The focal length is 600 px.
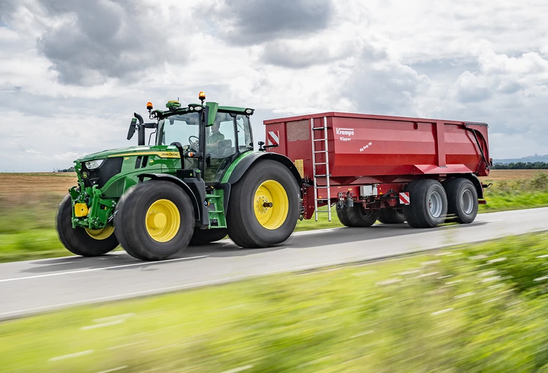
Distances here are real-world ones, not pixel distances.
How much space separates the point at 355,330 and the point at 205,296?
2.89 feet

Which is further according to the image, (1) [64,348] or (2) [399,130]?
(2) [399,130]

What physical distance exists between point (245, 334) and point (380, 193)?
38.9ft

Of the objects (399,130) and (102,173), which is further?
(399,130)

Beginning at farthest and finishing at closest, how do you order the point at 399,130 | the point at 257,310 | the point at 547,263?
the point at 399,130 > the point at 547,263 > the point at 257,310

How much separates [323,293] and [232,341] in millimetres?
1014

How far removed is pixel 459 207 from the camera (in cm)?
1560

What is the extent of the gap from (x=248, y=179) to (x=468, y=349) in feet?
26.0

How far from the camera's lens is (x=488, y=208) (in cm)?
2212

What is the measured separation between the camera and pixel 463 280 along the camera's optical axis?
3.98 m

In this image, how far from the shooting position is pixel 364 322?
9.80ft

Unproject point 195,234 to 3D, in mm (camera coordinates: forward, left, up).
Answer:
(11966, 1548, -954)

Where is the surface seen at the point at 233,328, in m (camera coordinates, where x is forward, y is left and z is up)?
(2.74, 0.18, -0.64)

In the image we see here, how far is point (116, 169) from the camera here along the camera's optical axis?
32.5ft

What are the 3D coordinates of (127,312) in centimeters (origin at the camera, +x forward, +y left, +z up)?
(307, 75, -64)

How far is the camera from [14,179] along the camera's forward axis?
3711cm

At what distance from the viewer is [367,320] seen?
3014 millimetres

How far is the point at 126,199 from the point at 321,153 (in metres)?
5.24

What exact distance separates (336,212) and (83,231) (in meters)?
8.42

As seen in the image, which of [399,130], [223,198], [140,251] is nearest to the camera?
[140,251]

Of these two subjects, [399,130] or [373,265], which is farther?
[399,130]

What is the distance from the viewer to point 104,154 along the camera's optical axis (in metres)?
9.97

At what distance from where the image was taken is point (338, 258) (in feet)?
28.6
